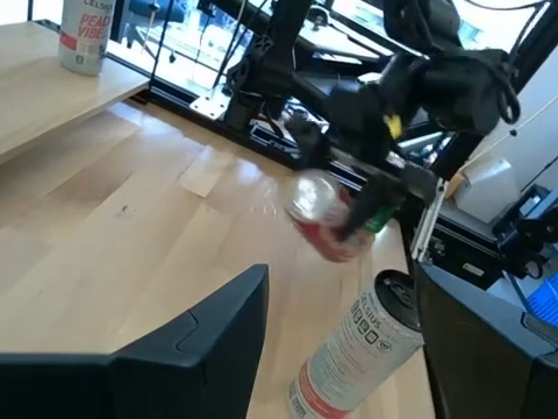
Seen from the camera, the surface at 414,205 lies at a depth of 68.2 centimeters.
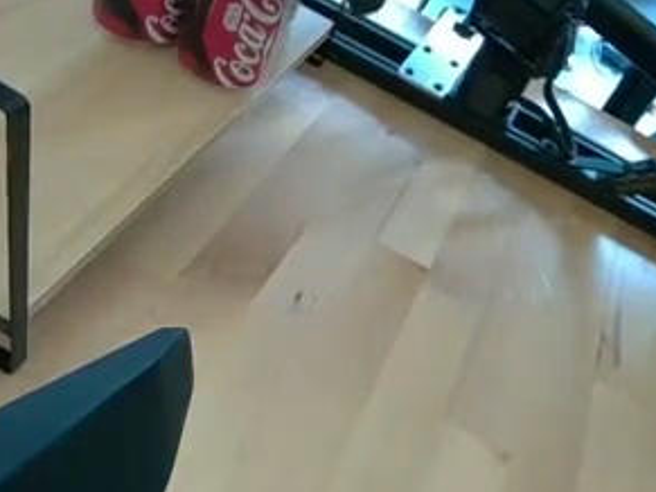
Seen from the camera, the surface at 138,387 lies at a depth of 9.0 centimeters.
